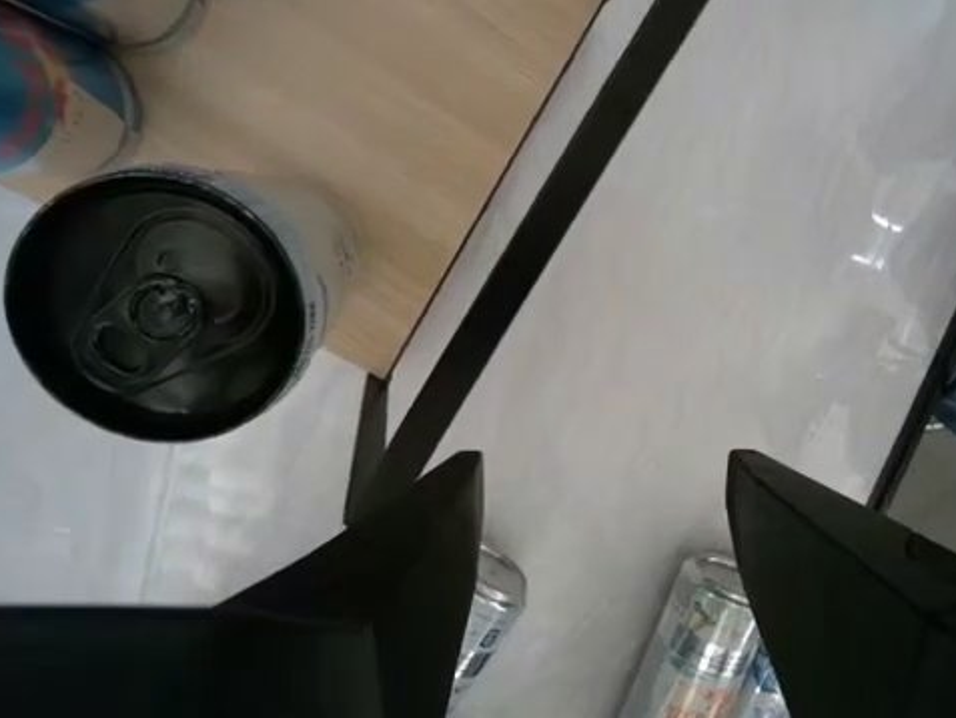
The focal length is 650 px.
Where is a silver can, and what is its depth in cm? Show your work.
Pixel: (688, 680)
Edge pixels: (656, 630), (749, 668)
Span in pixels = sqrt((749 - 656)^2 + (668 - 630)^2) = 100 px
Actual span: about 5.8 cm
Distance = focal length * actual span / span in pixels = 650 * 5.8 / 100 = 37.7 cm
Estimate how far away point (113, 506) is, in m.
0.327
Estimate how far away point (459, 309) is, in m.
0.336
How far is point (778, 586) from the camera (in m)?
0.086
